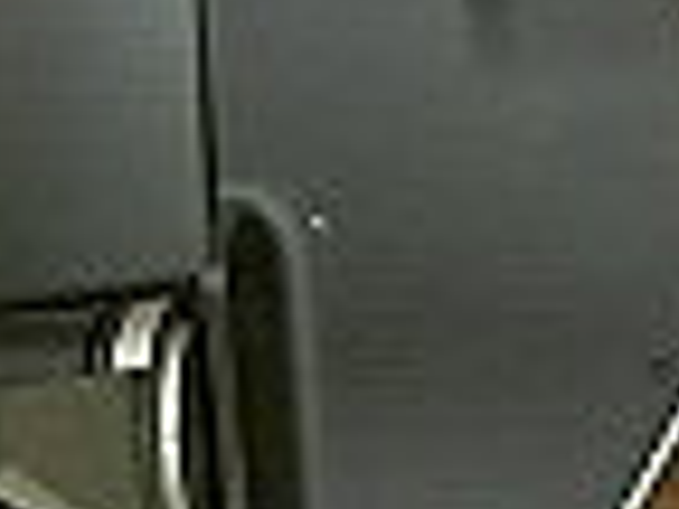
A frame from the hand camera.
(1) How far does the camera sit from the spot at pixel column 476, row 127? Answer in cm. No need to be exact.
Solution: The distance between the lens and the spot at pixel column 476, row 127 is 42 centimetres.
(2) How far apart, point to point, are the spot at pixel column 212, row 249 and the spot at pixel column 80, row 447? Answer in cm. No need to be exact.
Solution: The straight-line distance between the spot at pixel column 212, row 249 and the spot at pixel column 80, row 447 is 15 centimetres.
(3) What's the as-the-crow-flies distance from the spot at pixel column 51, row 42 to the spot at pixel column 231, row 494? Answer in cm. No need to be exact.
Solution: The direct distance between the spot at pixel column 51, row 42 and the spot at pixel column 231, row 494 works out to 29 centimetres.
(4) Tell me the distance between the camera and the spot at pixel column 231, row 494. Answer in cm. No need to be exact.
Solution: The spot at pixel column 231, row 494 appears at a camera distance of 36 centimetres.
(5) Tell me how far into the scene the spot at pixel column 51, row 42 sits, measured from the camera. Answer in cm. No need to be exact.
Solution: The camera is separated from the spot at pixel column 51, row 42 by 49 centimetres.
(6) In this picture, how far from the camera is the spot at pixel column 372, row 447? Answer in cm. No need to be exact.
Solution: Seen from the camera, the spot at pixel column 372, row 447 lies at a depth of 39 centimetres.
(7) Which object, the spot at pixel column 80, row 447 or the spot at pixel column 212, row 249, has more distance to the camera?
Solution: Of the spot at pixel column 80, row 447 and the spot at pixel column 212, row 249, the camera is farther from the spot at pixel column 212, row 249.
